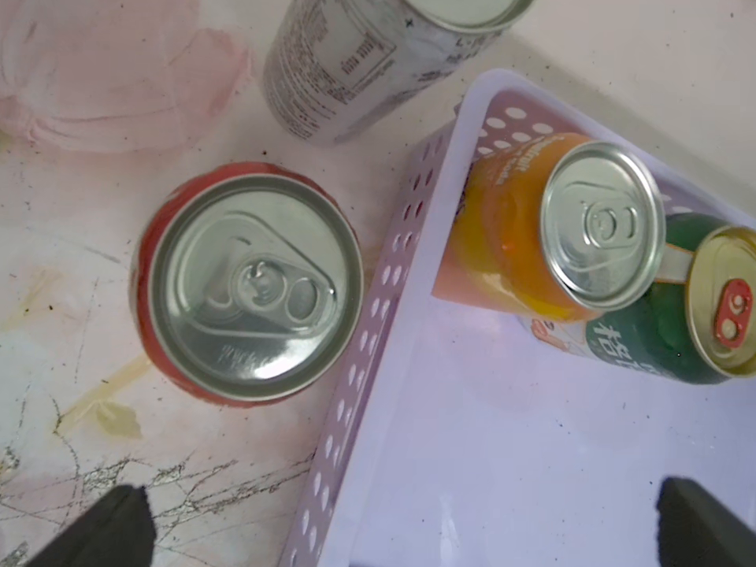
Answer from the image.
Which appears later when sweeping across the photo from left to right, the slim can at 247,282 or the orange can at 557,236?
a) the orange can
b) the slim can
a)

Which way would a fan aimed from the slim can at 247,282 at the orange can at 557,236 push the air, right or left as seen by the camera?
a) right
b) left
a)

